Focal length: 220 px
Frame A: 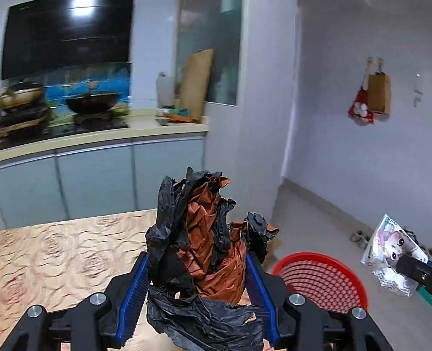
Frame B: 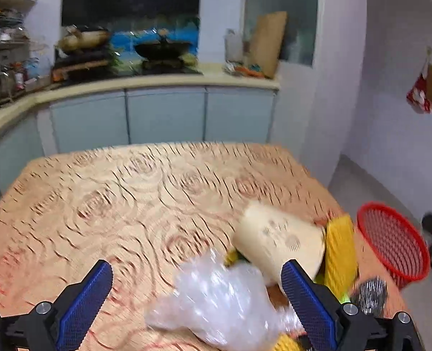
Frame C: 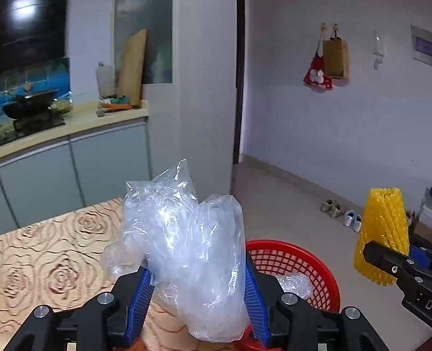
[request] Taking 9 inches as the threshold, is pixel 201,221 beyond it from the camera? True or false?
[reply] false
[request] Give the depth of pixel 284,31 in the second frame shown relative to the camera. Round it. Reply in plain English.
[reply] Measured from the camera, pixel 284,31 in the second frame shown is 36 inches away.
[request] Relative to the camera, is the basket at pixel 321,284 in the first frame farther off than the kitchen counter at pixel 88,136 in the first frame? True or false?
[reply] false
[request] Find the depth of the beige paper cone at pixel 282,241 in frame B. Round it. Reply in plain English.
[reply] The image puts the beige paper cone at pixel 282,241 in frame B at a depth of 7 inches.
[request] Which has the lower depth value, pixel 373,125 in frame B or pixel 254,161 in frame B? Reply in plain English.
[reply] Between pixel 373,125 in frame B and pixel 254,161 in frame B, the lens is nearest to pixel 254,161 in frame B.
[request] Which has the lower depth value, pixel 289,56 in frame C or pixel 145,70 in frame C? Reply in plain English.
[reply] For pixel 289,56 in frame C versus pixel 145,70 in frame C, closer to the camera is pixel 145,70 in frame C.
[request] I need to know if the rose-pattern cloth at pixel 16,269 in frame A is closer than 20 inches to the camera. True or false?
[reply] true
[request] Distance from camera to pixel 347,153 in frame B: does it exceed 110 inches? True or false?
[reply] false
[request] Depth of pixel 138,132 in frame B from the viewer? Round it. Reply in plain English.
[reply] Pixel 138,132 in frame B appears at a camera distance of 38 inches.
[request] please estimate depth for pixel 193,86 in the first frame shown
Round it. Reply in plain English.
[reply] Along the camera's viewing axis, pixel 193,86 in the first frame shown is 45 inches out.
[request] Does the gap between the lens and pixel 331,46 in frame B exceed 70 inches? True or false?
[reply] false
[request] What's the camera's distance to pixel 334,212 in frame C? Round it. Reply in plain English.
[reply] The distance from the camera to pixel 334,212 in frame C comes out to 63 inches.
